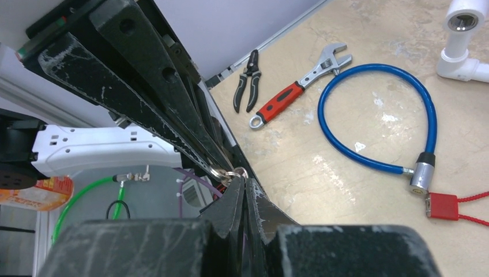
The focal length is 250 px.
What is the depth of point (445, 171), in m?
0.357
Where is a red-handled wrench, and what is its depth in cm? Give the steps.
Pixel: (328, 66)
Edges: (255, 129), (346, 47)
Size in the image = √((346 - 255)² + (129 - 47)²) = 122 px
Physical size ≈ 25.5 cm
Distance = focal length × physical size / size in the image = 250 × 25.5 / 122 = 52.3 cm
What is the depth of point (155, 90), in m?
0.145
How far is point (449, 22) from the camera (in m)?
0.298
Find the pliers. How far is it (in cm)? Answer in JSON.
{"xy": [252, 71], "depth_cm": 58.5}
